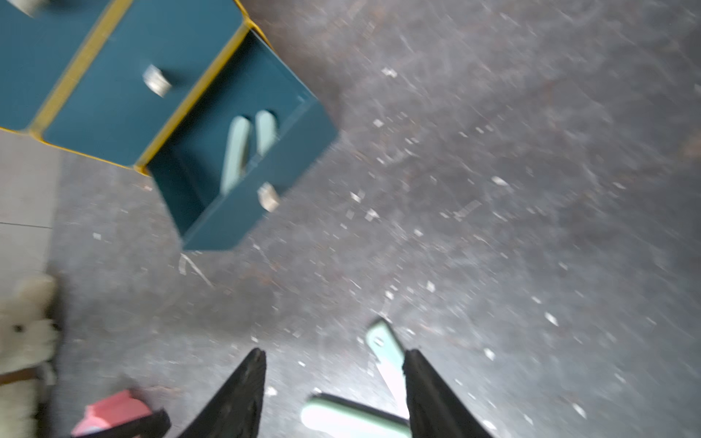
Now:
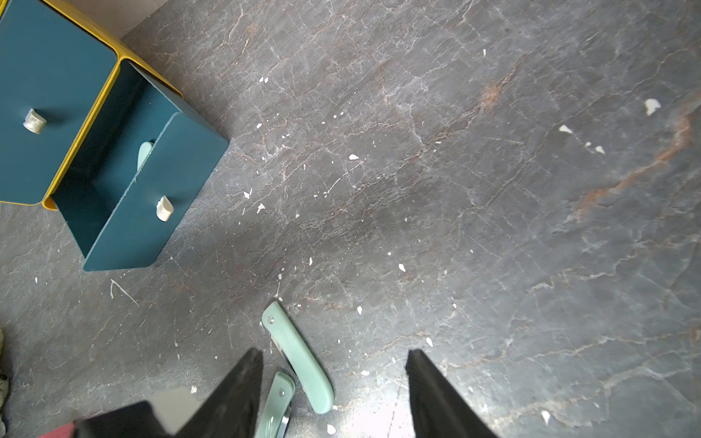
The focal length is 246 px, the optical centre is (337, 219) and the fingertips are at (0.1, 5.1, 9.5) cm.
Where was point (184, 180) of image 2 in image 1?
[292, 170]
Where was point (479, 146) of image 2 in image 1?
[677, 201]
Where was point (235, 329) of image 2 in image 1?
[328, 340]
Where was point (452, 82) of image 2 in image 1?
[648, 119]
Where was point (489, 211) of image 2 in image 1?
[682, 280]
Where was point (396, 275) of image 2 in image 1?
[543, 326]
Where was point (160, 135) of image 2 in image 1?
[289, 121]
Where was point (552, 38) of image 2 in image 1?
out of view
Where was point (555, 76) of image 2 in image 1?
out of view
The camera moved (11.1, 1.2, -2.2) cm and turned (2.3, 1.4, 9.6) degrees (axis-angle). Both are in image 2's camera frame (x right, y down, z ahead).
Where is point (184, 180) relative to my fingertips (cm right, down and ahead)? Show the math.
Match in image 1: (292, 170)
Lens distortion: small
With the camera's turn undone = (292, 170) rotated by (-2.3, -1.4, -9.6) degrees = (279, 189)
Parallax in x = 279 - 184 = 95 px
Pixels from centre = 279 - 337 = -58 px
Depth = (focal length * move right - pixels from centre * move ahead) / parallax = (246 * 11.1 - (-58) * (-2.2)) / 95 = (2730.6 - 127.6) / 95 = 2603 / 95 = 27.4 cm
Right of the camera: about -17.0 cm
Down from the camera: about -4.0 cm
Offset = (right, down, depth) - fingertips = (-17.0, -4.0, 27.4) - (0.1, 5.1, 9.5) = (-17.1, -9.1, 17.9) cm
Between the fingers? no
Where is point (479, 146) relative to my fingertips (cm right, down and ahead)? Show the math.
Match in image 1: (677, 201)
Lens distortion: small
With the camera's turn undone = (677, 201) rotated by (-2.3, -1.4, -9.6) degrees = (651, 158)
Parallax in x = 651 - 479 = 172 px
Pixels from centre = 651 - 337 = 314 px
Depth = (focal length * move right - pixels from centre * move ahead) / parallax = (246 * 11.1 - 314 * (-2.2)) / 172 = (2730.6 - (-690.8)) / 172 = 3421.4 / 172 = 19.9 cm
Right of the camera: about 11.5 cm
Down from the camera: about -5.5 cm
Offset = (right, down, depth) - fingertips = (11.5, -5.5, 19.9) - (0.1, 5.1, 9.5) = (11.4, -10.6, 10.4) cm
Between the fingers? no
